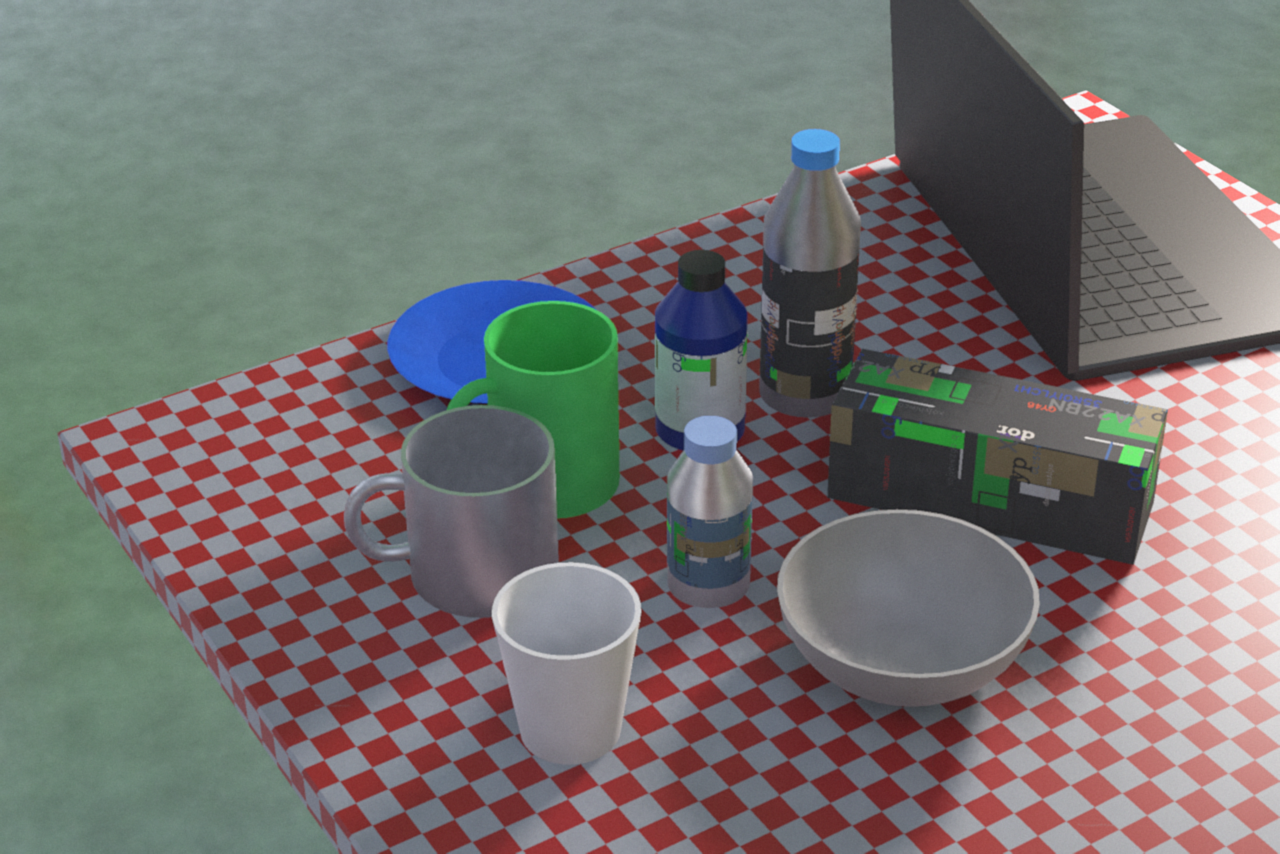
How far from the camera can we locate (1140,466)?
1365 millimetres

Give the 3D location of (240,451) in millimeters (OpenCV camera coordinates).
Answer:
(-261, 16, 1509)

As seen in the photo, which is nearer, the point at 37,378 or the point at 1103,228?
the point at 1103,228

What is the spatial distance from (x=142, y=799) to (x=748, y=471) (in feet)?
3.444

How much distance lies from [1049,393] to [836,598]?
19.6 cm

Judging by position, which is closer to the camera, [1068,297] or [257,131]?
[1068,297]

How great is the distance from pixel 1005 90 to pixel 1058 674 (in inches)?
16.65

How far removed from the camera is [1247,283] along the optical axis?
164.2 cm

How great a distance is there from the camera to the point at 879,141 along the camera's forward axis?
3219 millimetres

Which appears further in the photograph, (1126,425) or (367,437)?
(367,437)

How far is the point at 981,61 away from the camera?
61.73 inches

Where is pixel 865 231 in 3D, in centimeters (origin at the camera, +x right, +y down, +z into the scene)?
(16.9, -14.6, 172.7)

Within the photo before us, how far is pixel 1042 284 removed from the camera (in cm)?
156.2

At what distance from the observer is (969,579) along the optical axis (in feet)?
4.455

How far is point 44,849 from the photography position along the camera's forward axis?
213.9cm

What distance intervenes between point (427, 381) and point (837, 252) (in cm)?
29.2

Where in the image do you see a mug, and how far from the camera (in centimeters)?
(469, 527), 133.2 centimeters

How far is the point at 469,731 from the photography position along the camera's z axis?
129.3cm
